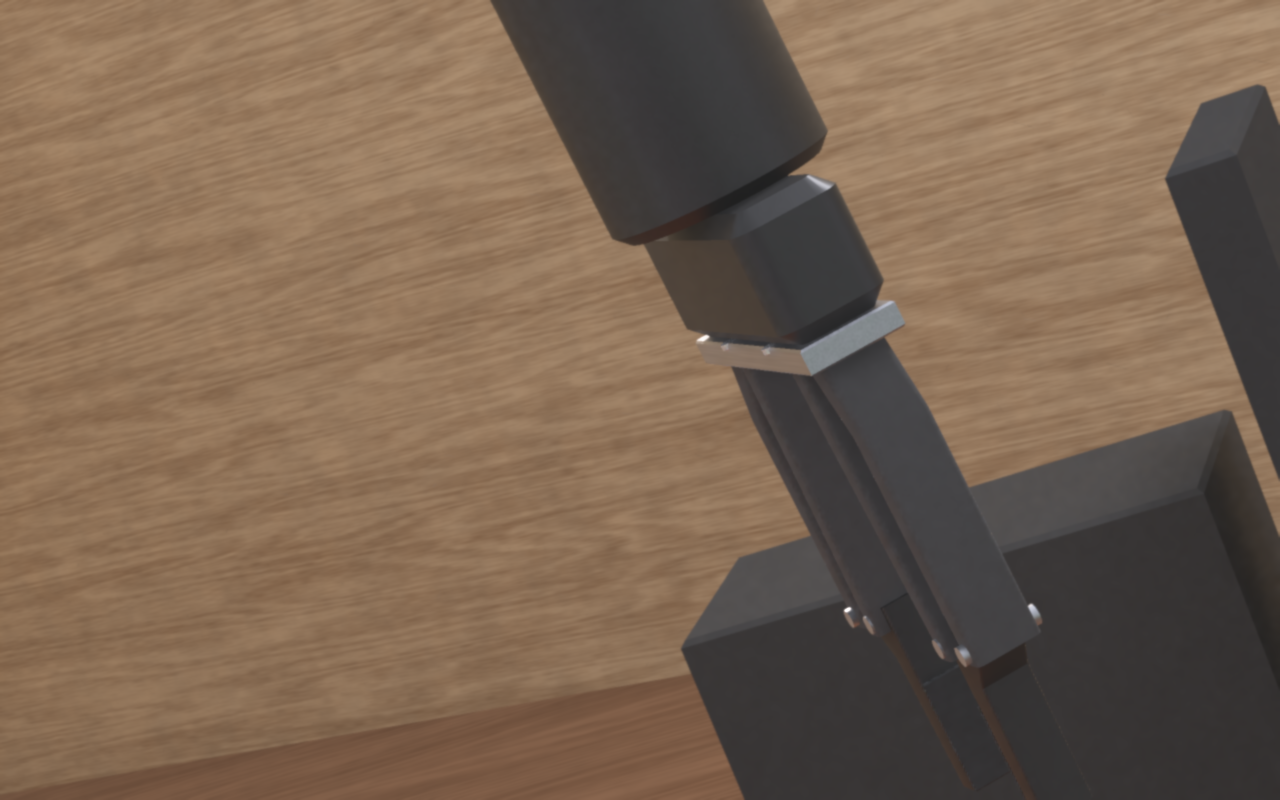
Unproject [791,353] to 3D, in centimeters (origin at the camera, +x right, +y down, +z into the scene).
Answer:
(3.1, -1.0, 74.4)

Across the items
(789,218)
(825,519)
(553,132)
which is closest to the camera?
(789,218)

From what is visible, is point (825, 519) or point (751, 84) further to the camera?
point (825, 519)

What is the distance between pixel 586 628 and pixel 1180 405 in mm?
783

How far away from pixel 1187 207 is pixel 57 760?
2.420 meters

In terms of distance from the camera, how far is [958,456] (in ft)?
11.565

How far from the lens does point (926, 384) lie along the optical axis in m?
3.511

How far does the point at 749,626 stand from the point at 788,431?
1764 millimetres

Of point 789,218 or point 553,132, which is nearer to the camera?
point 789,218

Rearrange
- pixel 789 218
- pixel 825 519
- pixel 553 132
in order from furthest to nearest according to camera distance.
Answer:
pixel 553 132, pixel 825 519, pixel 789 218

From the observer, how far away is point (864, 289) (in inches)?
29.13

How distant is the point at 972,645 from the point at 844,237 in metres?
0.088

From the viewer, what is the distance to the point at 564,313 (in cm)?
370.8

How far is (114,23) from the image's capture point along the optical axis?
12.693 ft

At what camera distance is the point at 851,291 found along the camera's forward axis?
0.739 meters

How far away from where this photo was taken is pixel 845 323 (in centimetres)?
74.3

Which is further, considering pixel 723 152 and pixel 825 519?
pixel 825 519

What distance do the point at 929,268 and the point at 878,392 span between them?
8.939 feet

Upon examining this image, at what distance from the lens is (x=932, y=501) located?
744mm

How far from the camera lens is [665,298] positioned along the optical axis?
363.3 centimetres

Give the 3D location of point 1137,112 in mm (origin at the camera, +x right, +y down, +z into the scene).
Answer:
(449, -260, 3272)

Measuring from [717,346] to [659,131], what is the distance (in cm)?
7.0

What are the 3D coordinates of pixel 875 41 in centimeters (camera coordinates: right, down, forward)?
(22.0, -33.5, 338.6)
